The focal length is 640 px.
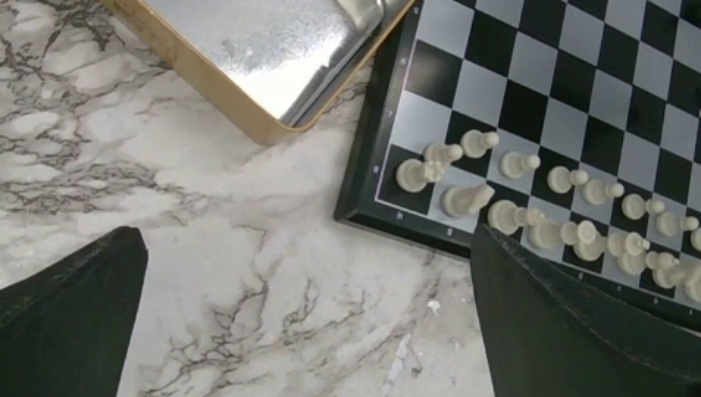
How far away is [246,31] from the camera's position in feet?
1.084

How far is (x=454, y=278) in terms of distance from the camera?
375 mm

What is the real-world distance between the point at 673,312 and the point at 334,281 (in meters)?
0.232

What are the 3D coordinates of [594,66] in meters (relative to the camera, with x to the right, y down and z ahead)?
(0.156, -0.084, 0.405)

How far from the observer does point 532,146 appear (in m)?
0.382

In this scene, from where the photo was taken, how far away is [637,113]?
0.417 meters

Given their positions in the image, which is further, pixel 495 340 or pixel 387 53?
pixel 387 53

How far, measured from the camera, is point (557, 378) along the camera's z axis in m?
0.095

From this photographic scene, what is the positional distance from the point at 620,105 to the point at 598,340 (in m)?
0.367

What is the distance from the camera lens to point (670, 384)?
6.5 cm

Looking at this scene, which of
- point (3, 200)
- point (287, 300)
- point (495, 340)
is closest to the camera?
point (495, 340)

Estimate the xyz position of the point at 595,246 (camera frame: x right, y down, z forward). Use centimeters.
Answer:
(14.8, 2.8, 38.8)

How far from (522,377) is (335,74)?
259mm

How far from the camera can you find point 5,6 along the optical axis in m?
0.288

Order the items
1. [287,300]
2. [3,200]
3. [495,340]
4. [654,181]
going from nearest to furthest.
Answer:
1. [495,340]
2. [3,200]
3. [287,300]
4. [654,181]

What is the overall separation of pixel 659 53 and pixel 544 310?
392mm

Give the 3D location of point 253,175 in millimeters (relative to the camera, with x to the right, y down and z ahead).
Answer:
(-51, -12, 331)

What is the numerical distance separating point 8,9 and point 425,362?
0.281 metres

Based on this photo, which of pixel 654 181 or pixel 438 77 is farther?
pixel 654 181

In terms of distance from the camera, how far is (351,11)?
35.5cm

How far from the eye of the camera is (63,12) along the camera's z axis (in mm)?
298

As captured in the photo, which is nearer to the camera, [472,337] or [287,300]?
[287,300]

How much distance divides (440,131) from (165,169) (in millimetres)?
150
